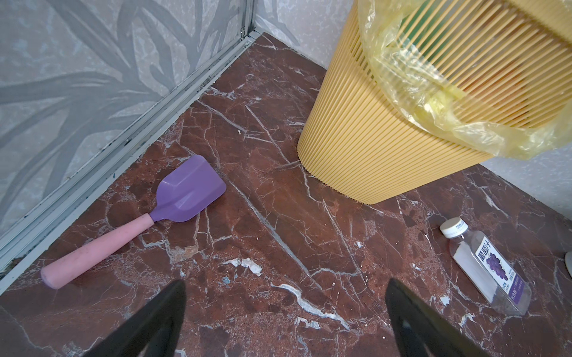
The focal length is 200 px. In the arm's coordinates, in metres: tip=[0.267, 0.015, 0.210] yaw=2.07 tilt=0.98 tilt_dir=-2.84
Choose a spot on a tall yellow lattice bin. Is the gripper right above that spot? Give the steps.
Tall yellow lattice bin: at (362, 149)
Going straight down, the gripper lands at: (240, 292)
Gap right in the image ≈ 0.126 m
Gap up in the image ≈ 0.148 m
Image right, in the arm's axes = (cos(yaw), sin(yaw)) = (cos(2.07), sin(2.07)) = (-0.479, 0.878)
Image up, in the arm's axes = (-sin(yaw), cos(yaw)) = (-0.878, -0.479)
Move = gap right × image right + gap up × image up = 0.126 × (-0.479, 0.878) + 0.148 × (-0.878, -0.479) = (-0.190, 0.040) m
New position = tip + move = (0.267, 0.015) + (-0.190, 0.040) = (0.077, 0.055) m
Distance to move = √((-0.190)² + 0.040²) = 0.194 m
Lined up (within 0.02 m)? 0.194 ≥ 0.02, so no
